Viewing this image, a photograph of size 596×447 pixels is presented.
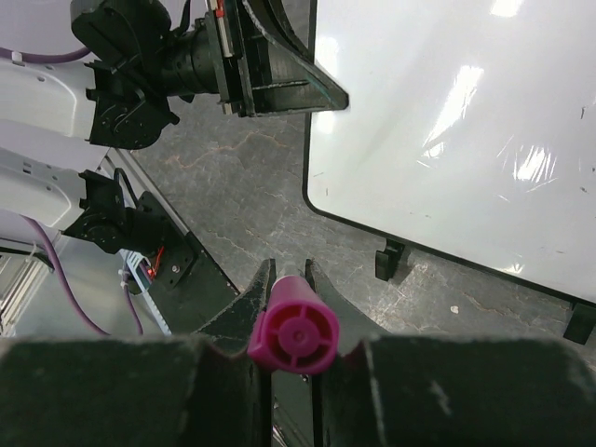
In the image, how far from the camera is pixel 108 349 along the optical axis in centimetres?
3.3

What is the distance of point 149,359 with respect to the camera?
0.033 meters

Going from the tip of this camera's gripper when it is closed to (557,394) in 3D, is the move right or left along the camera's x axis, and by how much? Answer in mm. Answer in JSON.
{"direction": "right", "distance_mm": 25}

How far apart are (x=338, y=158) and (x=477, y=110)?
113 mm

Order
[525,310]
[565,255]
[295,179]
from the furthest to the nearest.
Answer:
[295,179]
[525,310]
[565,255]

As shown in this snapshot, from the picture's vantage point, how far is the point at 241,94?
0.308 metres

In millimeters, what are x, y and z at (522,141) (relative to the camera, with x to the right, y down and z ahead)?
(150, -55, 238)

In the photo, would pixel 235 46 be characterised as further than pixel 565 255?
Yes

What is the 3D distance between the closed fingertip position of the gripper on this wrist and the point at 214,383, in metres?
0.106

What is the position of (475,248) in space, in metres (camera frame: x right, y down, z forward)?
(0.140, 0.019, 0.283)

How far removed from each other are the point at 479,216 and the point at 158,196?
0.506 meters

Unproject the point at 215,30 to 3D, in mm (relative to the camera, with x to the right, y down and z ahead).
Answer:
(-64, -153, 285)

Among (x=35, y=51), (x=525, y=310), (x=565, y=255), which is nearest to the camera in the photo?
(x=565, y=255)

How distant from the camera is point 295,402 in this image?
0.376m

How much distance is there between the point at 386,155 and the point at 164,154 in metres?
0.470

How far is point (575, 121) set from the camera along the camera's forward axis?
0.218 metres

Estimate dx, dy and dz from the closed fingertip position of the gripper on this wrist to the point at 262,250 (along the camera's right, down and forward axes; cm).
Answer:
(-4.0, 1.6, 30.8)

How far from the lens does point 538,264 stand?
25.9 cm

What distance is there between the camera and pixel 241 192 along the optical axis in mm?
506

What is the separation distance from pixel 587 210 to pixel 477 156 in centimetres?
7.5

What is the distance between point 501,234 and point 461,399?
274mm

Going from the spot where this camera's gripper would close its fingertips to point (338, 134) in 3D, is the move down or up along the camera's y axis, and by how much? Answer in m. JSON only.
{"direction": "up", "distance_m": 0.093}

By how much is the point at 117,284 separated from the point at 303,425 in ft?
1.349

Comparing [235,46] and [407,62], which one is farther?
[235,46]

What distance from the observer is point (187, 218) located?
55.7cm

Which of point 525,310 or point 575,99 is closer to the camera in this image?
point 575,99

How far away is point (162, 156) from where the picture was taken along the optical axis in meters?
0.644
